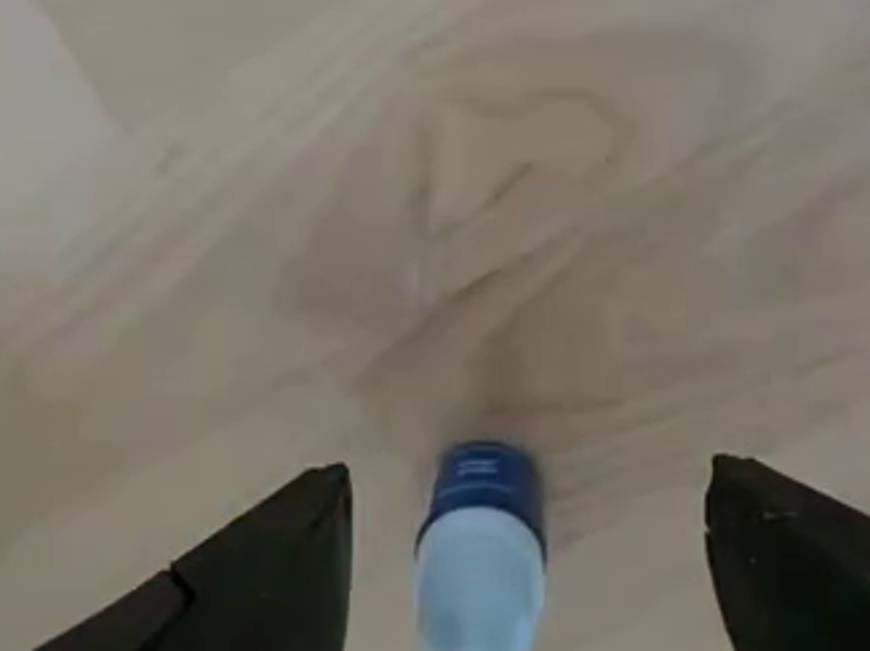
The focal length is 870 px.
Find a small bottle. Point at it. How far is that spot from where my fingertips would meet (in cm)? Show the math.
Where the fingertips would meet: pixel (522, 482), depth ≈ 11.0 cm
Small bottle: pixel (481, 564), depth ≈ 11.7 cm
Ahead = object depth - fingertip depth = 11.7 - 11.0 = 0.7 cm
Right of the fingertips ≈ -0.5 cm
Down from the fingertips ≈ 1.3 cm
Total distance = √(ahead² + right² + down²) = √(0.7² + (-0.5)² + 1.3²) = 1.6 cm
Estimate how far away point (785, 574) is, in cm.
8.4
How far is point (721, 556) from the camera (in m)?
0.099
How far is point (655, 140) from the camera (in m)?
0.129
